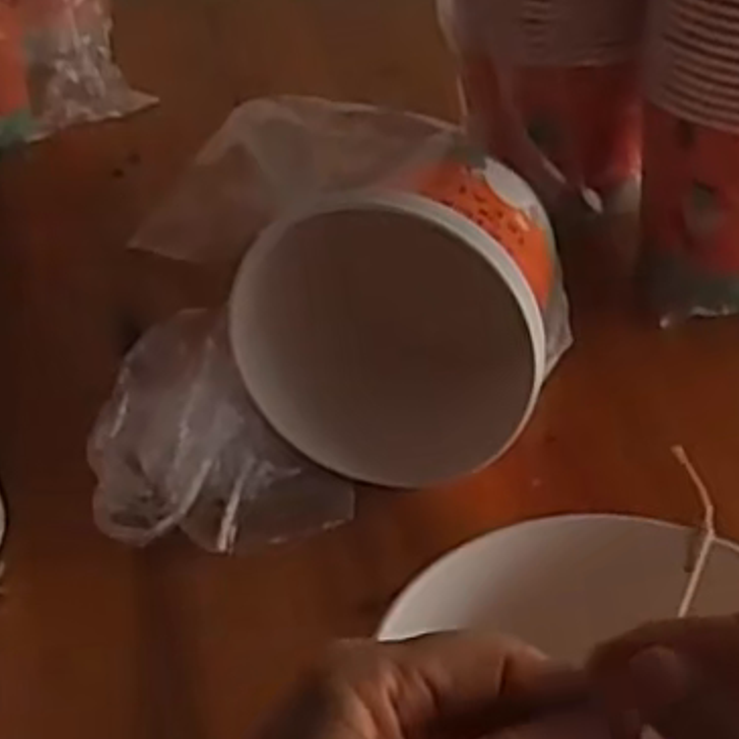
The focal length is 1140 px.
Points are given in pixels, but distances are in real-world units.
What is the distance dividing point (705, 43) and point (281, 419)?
0.34 metres

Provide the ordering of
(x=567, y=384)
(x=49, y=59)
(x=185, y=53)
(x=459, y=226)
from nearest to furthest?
(x=459, y=226) → (x=567, y=384) → (x=49, y=59) → (x=185, y=53)

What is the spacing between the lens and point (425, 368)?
2.092 ft

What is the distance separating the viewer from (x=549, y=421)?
68.1 cm

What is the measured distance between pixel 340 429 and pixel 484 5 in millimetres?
327

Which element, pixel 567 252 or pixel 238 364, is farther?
pixel 567 252

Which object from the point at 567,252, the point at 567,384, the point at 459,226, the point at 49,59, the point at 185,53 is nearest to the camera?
the point at 459,226

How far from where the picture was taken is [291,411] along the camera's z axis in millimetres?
629

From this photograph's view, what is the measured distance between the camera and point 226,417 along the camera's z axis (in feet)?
2.03

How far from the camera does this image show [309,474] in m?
0.63

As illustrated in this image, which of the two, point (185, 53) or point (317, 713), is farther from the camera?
point (185, 53)

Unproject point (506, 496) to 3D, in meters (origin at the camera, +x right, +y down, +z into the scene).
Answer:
(0.076, 0.070, 0.625)

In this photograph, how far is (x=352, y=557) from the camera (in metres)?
0.59

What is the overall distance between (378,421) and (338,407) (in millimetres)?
24

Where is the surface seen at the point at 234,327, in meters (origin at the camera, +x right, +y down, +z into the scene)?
(-0.072, -0.022, 0.620)

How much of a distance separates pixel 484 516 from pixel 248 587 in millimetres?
134

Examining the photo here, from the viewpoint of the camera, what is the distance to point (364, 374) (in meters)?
0.64

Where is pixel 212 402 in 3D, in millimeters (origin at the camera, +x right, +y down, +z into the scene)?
(-84, 18, 616)

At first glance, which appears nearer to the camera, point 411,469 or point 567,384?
point 411,469

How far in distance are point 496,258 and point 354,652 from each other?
1.044ft

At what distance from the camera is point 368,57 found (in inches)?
46.43

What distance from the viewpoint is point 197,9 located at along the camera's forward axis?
1.23m

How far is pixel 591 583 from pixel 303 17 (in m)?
0.98
